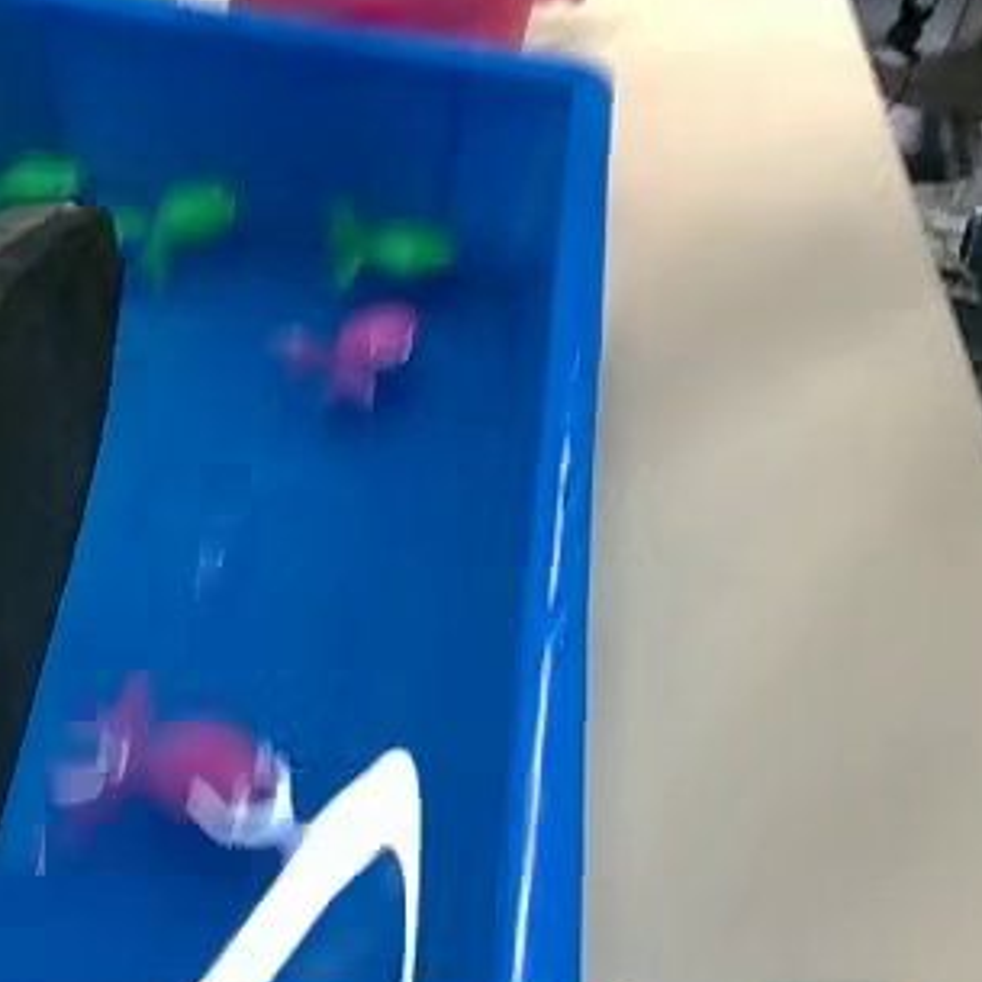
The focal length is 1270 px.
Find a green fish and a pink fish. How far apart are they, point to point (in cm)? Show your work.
Green fish: pixel (410, 252), depth: about 36.1 cm
Pink fish: pixel (194, 767), depth: about 22.3 cm
Gap across the image: about 10.3 cm
Depth gap = 36.1 - 22.3 = 13.8 cm
Total distance = sqrt(gap across the image^2 + depth gap^2) = sqrt(10.3^2 + 13.8^2) = 17.2 cm
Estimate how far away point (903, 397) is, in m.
0.38
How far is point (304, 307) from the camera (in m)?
0.35
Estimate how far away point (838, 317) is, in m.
0.41
